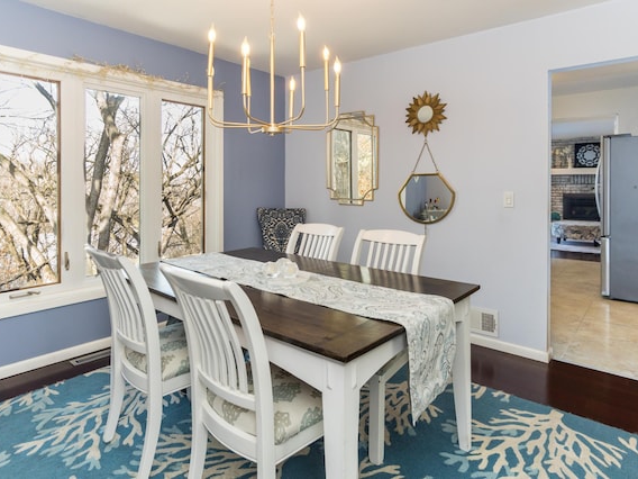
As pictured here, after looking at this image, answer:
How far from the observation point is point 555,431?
7.19ft

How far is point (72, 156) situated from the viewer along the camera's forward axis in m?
2.98

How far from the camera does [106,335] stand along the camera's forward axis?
3.22 metres

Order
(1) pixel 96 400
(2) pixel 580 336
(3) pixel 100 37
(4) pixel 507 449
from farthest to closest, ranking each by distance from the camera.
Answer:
(2) pixel 580 336
(3) pixel 100 37
(1) pixel 96 400
(4) pixel 507 449

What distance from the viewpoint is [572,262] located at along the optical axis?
730cm

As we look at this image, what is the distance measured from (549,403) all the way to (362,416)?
1113 mm

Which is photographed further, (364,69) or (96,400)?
(364,69)

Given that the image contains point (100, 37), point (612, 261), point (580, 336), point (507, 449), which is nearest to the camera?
point (507, 449)

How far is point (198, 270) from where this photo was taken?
2.38m

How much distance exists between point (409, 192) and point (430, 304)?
2.06m

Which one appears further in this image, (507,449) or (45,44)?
(45,44)

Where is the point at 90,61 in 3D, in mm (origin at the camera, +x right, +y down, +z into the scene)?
(-1626, -1265, 2998)

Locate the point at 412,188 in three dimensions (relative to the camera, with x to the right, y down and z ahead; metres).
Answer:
(0.79, -0.43, 3.65)

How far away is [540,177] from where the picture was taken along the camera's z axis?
119 inches

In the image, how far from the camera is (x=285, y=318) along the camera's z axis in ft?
5.14

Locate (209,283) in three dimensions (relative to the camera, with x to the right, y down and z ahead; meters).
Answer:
(-0.33, 0.13, 1.29)

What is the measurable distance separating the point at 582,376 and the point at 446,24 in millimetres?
2566

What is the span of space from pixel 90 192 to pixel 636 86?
5848 millimetres

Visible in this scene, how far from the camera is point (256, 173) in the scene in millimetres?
4276

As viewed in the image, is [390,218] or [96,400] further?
[390,218]

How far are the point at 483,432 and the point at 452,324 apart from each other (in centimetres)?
77

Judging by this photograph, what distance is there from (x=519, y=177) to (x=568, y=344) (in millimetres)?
1418

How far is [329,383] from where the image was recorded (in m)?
1.32
